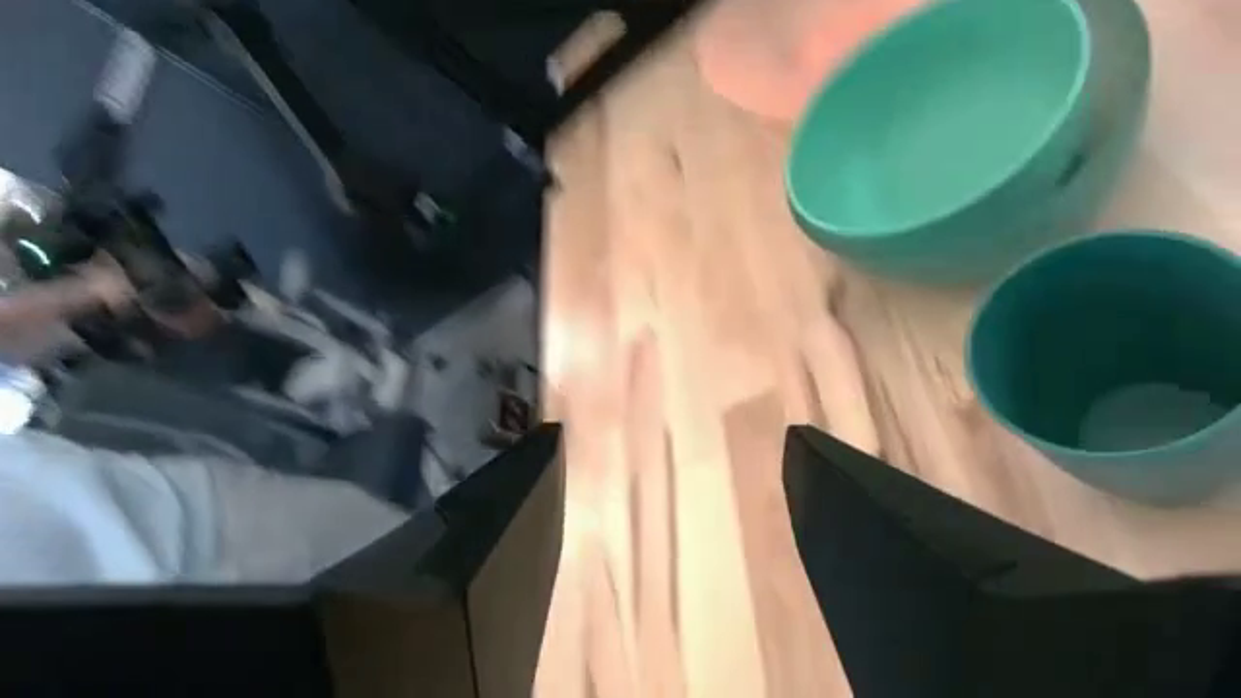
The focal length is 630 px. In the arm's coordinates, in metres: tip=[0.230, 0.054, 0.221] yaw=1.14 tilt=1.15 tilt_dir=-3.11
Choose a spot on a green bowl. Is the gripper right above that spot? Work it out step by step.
Green bowl: pixel (941, 132)
Spot straight below the gripper: (1056, 634)
Offset right in the picture ≈ 0.037 m, after correcting for the viewing angle (in raw pixels, the point is left of the landing spot)
Offset up in the picture ≈ 0.258 m
Picture right, in the arm's axes = (cos(yaw), sin(yaw)) = (cos(1.14), sin(1.14)) = (0.418, 0.909)
Picture up, in the arm's axes = (-sin(yaw), cos(yaw)) = (-0.909, 0.418)
Move = offset right × picture right + offset up × picture up = 0.037 × (0.418, 0.909) + 0.258 × (-0.909, 0.418) = (-0.219, 0.141) m
New position = tip + move = (0.230, 0.054) + (-0.219, 0.141) = (0.011, 0.195) m
Distance to move = √((-0.219)² + 0.141²) = 0.260 m
Lined up (within 0.02 m)? 0.260 ≥ 0.02, so no
